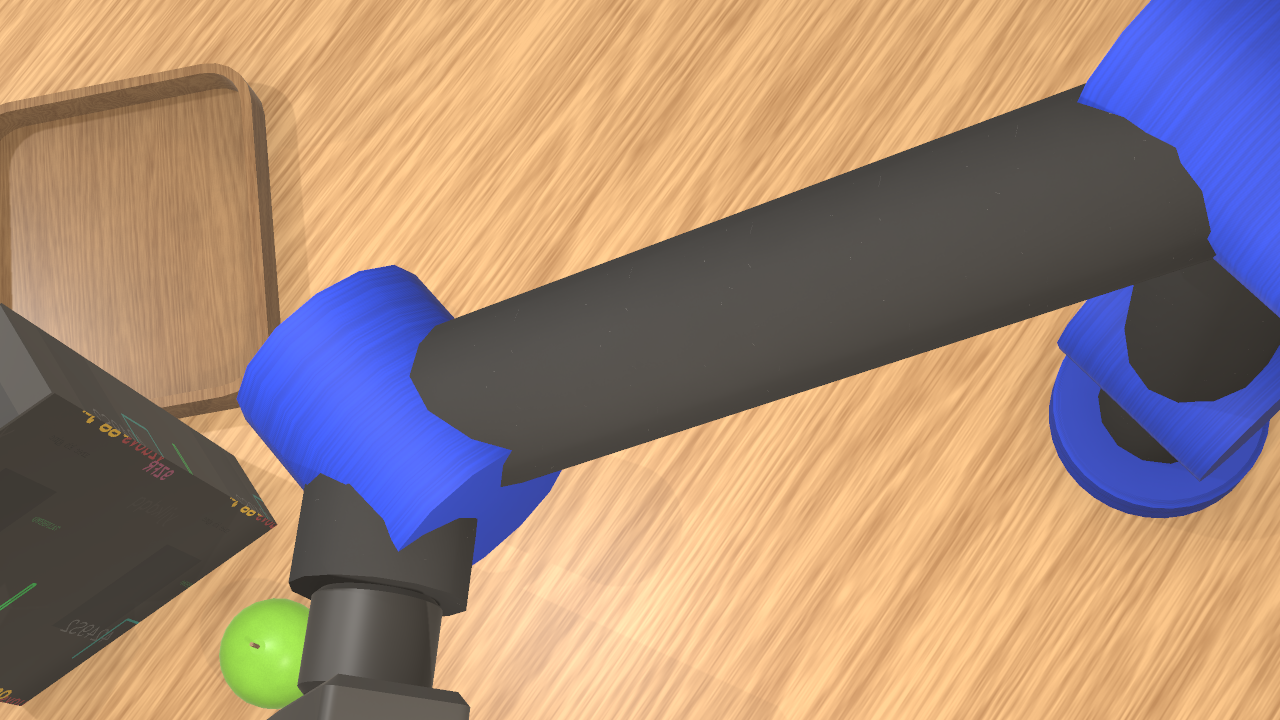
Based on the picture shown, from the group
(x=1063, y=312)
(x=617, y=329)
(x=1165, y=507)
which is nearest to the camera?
(x=617, y=329)

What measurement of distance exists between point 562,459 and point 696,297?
9.1 cm

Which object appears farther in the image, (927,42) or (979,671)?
(927,42)

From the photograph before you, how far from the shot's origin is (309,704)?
0.61 meters

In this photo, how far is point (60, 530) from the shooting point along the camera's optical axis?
0.90 meters

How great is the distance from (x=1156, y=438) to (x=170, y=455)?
1.730ft

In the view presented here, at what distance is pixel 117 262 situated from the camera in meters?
1.14

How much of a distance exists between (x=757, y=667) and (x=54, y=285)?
0.54m

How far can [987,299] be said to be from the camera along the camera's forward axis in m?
0.58

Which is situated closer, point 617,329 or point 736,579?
point 617,329

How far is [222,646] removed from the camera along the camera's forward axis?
1.00 metres

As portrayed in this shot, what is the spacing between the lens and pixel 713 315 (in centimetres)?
60.4

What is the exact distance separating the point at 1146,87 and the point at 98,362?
78.2cm

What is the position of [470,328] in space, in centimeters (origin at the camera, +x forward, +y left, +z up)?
(65.6, 6.6, 1.2)

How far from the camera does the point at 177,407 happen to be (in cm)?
107.9

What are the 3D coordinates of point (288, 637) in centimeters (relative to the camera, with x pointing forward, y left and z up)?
(98.7, 20.6, -16.3)

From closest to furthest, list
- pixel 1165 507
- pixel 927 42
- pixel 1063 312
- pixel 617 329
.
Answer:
pixel 617 329 → pixel 1165 507 → pixel 1063 312 → pixel 927 42

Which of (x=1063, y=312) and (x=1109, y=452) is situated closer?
(x=1109, y=452)

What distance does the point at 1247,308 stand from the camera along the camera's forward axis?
65.9cm

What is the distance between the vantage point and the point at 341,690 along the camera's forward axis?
59.2cm

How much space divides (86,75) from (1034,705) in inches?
30.25

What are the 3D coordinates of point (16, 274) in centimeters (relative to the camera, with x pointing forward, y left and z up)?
(114.5, 42.5, 5.8)

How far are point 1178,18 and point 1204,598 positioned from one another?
53.0 cm
